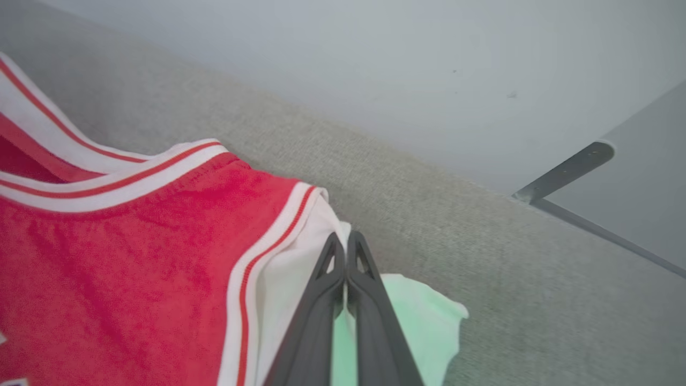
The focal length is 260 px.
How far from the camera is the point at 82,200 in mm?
136

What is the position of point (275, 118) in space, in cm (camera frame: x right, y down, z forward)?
(-5.0, -5.7, 20.0)

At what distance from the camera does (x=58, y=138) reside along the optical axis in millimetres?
151

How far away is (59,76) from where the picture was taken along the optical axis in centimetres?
18.6

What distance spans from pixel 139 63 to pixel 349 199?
0.659ft

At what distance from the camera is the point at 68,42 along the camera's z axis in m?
0.205

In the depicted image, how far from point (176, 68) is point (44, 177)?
0.119 m

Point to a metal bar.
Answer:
(568, 171)

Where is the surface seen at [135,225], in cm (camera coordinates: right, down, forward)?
(-10.8, 1.6, 13.7)

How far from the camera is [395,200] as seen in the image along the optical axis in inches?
7.17

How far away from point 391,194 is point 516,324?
0.107m

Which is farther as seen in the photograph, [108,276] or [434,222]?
[434,222]

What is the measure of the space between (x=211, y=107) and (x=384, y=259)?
16.3cm

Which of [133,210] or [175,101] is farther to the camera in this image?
[175,101]

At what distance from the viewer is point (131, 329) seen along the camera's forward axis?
0.375ft

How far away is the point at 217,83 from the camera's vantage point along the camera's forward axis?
0.209 meters

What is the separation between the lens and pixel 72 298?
11.4cm
